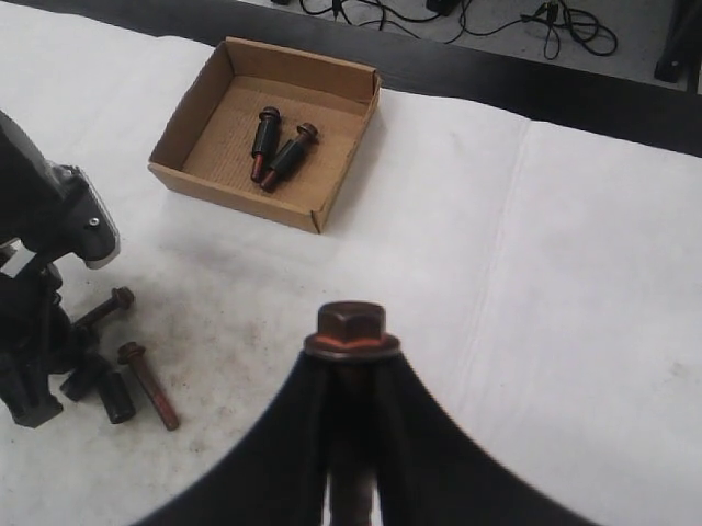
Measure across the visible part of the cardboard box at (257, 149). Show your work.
Actual size ≈ 15.9 cm
Opposite edges: (239, 211), (288, 48)
Size in the image = √((288 - 239)² + (211 - 48)²) = 170 px
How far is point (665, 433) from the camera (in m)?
0.367
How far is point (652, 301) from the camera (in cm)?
40.8
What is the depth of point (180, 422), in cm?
39.8
